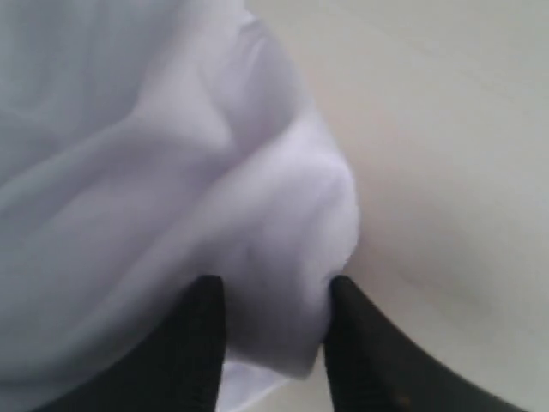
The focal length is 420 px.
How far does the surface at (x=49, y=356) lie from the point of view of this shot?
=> About 0.121 metres
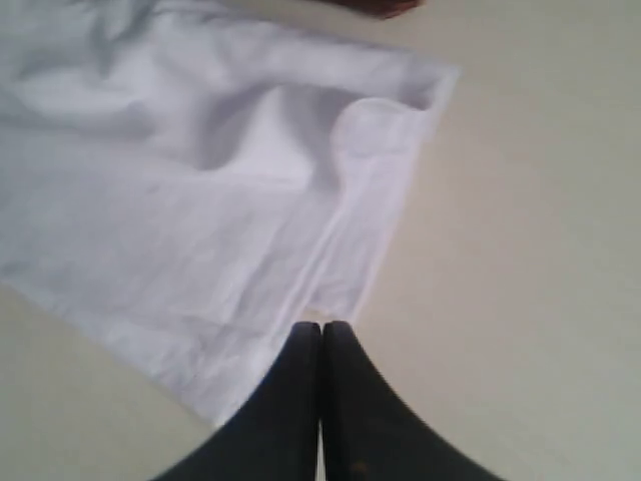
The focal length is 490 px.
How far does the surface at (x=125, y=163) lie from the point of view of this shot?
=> About 0.266 metres
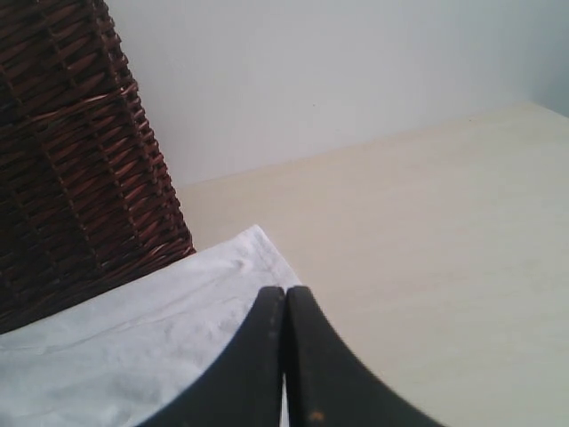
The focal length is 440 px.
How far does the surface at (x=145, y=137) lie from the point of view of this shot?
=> About 0.414 metres
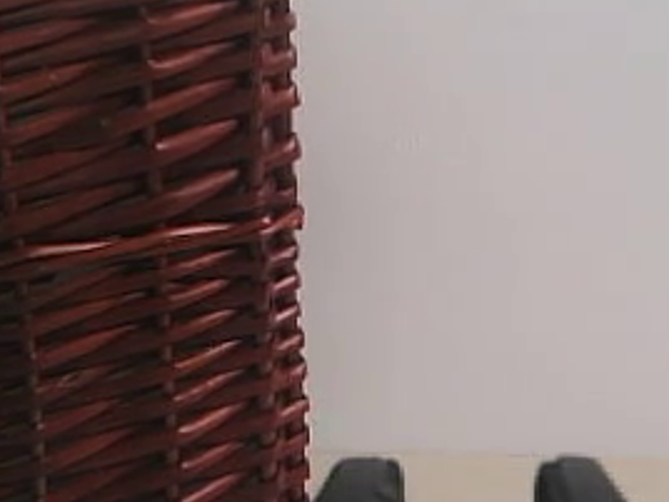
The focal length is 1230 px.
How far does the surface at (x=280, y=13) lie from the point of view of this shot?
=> About 0.367 metres
